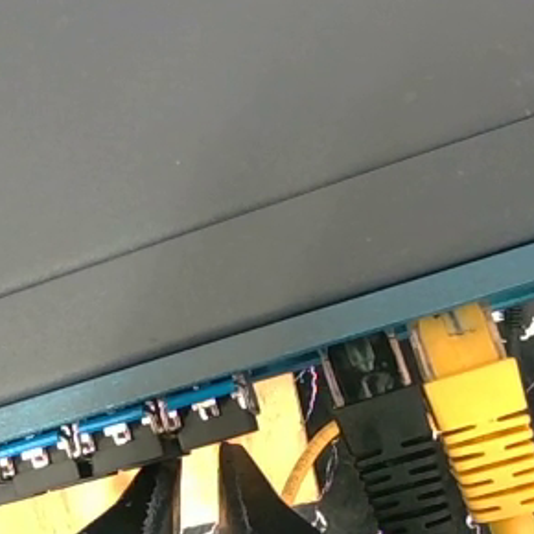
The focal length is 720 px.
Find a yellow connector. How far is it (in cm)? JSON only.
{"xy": [474, 385], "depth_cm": 10.5}
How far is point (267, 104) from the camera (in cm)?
10.4
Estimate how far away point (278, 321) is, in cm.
10.2
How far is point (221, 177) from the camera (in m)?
0.104
